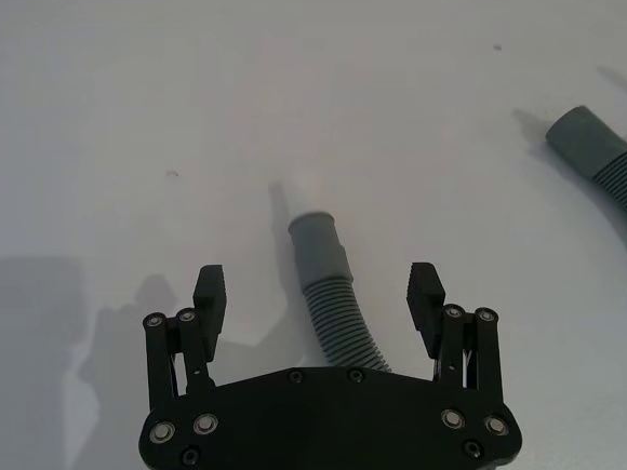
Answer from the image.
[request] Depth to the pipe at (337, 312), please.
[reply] 0.189 meters, roughly.
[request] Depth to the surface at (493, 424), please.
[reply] 0.099 meters, roughly.
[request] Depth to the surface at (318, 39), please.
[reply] 0.280 meters, roughly.
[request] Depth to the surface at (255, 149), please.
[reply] 0.238 meters, roughly.
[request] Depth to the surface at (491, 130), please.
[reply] 0.266 meters, roughly.
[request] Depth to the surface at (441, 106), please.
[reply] 0.269 meters, roughly.
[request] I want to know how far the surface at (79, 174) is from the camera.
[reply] Roughly 0.219 meters from the viewpoint.
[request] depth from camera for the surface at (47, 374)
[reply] 0.179 meters from the camera.
